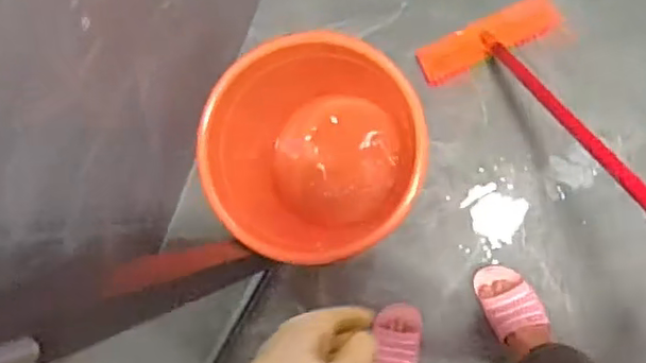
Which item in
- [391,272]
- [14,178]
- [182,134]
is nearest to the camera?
[14,178]

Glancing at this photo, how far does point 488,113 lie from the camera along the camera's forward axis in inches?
47.65

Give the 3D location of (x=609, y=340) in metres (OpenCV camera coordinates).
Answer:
(0.518, 0.287, 1.208)

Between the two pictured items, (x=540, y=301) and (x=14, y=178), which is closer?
(x=14, y=178)

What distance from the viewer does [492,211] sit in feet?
4.025

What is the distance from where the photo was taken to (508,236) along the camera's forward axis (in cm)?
122.2

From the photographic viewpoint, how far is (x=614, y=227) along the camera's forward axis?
118.5cm

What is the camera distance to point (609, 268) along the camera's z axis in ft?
3.931

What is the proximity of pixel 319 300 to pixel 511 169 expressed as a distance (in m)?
0.430

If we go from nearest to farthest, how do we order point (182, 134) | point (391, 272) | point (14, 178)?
point (14, 178)
point (182, 134)
point (391, 272)

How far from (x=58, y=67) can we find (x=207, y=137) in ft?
0.817

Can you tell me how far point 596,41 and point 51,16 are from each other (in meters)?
0.930

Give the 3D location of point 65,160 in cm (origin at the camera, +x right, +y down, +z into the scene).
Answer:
(-33.0, -2.7, 85.6)

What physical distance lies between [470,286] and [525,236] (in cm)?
13.6

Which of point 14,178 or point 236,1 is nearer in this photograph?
point 14,178

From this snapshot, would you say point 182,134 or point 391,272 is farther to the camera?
point 391,272

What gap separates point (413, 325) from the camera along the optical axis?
3.872 ft

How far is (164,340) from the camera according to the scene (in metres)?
1.362

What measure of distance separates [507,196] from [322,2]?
521 mm

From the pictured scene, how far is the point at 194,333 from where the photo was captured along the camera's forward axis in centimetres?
139.1

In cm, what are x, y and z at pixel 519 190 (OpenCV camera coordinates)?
(35.7, 1.6, 121.7)

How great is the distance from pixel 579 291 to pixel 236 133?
685 mm

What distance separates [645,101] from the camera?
119.0 centimetres
